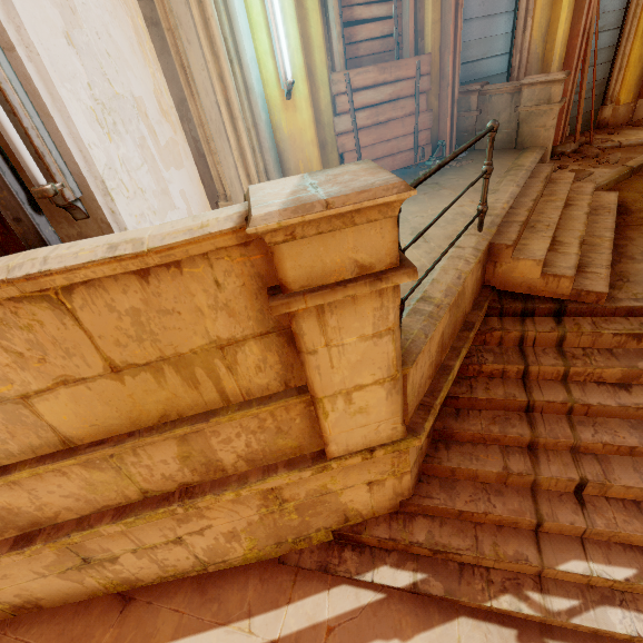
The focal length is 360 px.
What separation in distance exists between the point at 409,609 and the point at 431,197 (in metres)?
4.60

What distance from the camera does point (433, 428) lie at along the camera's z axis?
3480mm

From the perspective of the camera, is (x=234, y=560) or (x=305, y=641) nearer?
(x=305, y=641)

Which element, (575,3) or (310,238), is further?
(575,3)

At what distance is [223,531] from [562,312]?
3.87 metres

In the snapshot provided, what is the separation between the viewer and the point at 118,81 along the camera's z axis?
220 cm

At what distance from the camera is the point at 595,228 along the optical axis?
4482 millimetres

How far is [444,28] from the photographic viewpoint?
17.4ft

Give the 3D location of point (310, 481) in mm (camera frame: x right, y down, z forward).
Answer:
(-86, 1302, 2865)

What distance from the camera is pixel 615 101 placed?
7837mm

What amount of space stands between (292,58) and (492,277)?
11.9 ft

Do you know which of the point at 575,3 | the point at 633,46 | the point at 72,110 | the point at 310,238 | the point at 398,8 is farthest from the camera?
the point at 633,46

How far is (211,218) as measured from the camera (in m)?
1.69

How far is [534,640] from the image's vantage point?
2.72m

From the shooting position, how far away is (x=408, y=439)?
2.62 m

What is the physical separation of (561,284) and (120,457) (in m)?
4.17

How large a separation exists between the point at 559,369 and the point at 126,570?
4.35 meters

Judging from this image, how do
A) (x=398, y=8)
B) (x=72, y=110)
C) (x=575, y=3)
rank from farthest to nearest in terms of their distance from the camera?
(x=575, y=3)
(x=398, y=8)
(x=72, y=110)

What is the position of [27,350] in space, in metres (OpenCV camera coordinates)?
(-1.48, 0.15, 1.81)

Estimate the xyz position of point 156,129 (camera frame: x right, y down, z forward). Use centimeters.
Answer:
(-113, -131, 249)

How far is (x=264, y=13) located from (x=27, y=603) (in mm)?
6341

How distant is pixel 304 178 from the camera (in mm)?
1889
